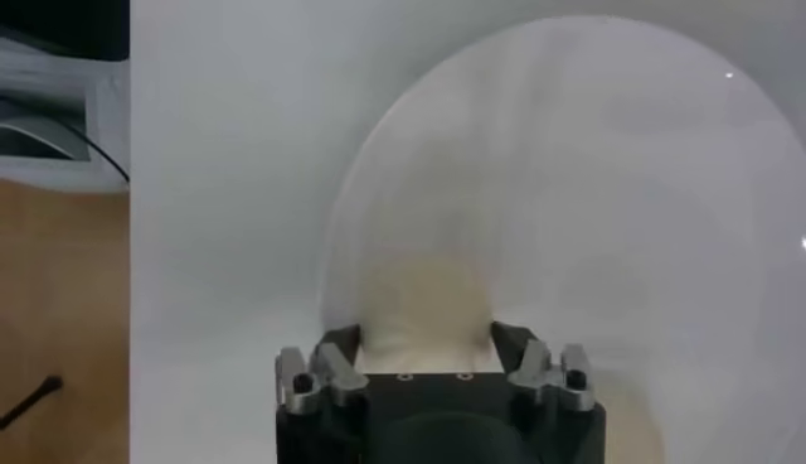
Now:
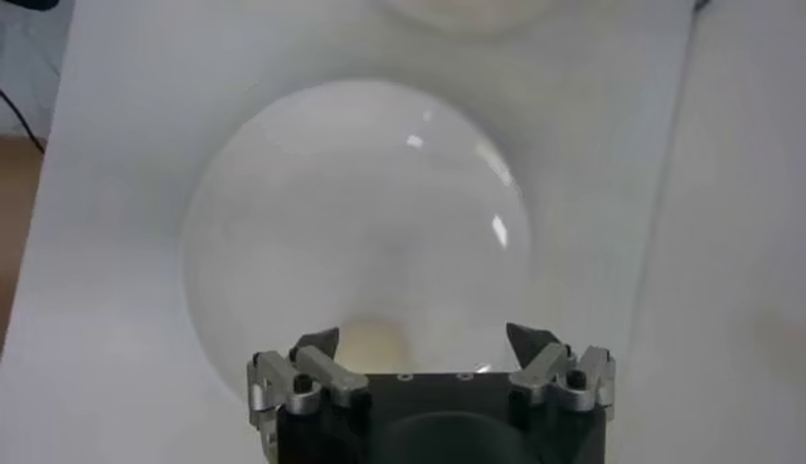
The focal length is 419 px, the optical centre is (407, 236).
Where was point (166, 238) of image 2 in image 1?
[305, 305]
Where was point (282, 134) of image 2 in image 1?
[435, 126]
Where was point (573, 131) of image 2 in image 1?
out of view
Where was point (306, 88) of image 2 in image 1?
[452, 52]
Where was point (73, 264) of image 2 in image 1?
[199, 359]
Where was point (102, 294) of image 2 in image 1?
[240, 392]
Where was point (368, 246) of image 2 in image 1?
[577, 265]
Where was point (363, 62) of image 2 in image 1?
out of view
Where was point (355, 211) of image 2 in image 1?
[552, 217]
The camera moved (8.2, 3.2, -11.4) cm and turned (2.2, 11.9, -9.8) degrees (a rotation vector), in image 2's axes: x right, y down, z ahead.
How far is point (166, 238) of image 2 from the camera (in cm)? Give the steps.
In image 1: (305, 305)
Lens distortion: small
Corrected for the turn = (305, 305) rotated by (-2.2, -11.9, 9.8) degrees = (193, 300)
Shift in y = 300 - 238 = 62 px
Pixels from centre = 300 - 236 = 64 px
Depth = (focal length * move down - pixels from centre * move ahead) / shift = (419 * 3.2 - 64 * (-11.4)) / 62 = (1340.8 - (-729.6)) / 62 = 2070.4 / 62 = 33.4 cm
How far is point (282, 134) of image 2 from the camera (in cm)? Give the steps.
In image 1: (435, 126)
Lens distortion: small
Corrected for the turn = (435, 126) rotated by (-2.2, -11.9, 9.8) degrees = (365, 142)
Shift in x = 365 - 282 = 83 px
Pixels from centre = 365 - 407 = -42 px
Depth = (focal length * move right - pixels from centre * move ahead) / shift = (419 * 8.2 - (-42) * (-11.4)) / 83 = (3435.8 - 478.8) / 83 = 2957 / 83 = 35.6 cm
